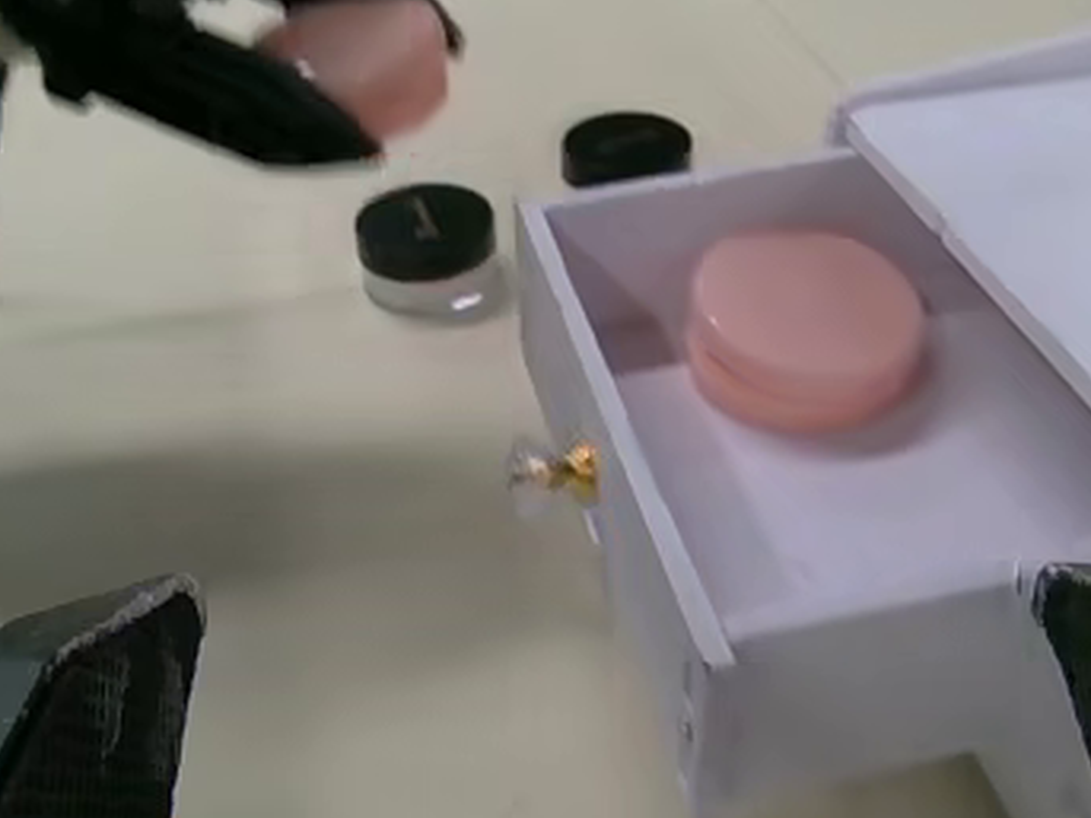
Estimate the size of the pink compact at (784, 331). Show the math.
Physical size ≈ 5.2 cm
Opposite edges: (688, 331), (924, 331)
Size in the image = 924 − 688 = 236 px
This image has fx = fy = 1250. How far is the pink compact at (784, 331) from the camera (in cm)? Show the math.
Depth = focal length × physical size / size in the image = 1250 × 5.2 / 236 = 27.5 cm
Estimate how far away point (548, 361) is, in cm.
28.2
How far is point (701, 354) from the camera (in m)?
0.291
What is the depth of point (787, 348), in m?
0.277
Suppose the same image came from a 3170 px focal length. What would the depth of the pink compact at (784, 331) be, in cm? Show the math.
Depth = focal length × physical size / size in the image = 3170 × 5.2 / 236 = 69.8 cm
